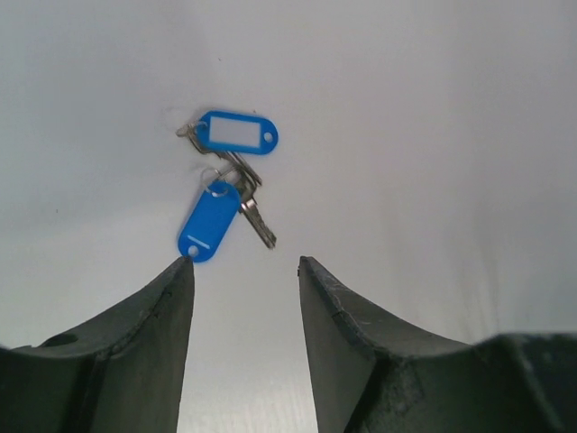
| TCP to the blue key tag at (227, 131) along tool axis | 10.0 cm |
| gripper tip distance to the small key at (246, 187) | 8.8 cm |
| L/R of the blue key tag at (227, 131) w.r.t. gripper | left |
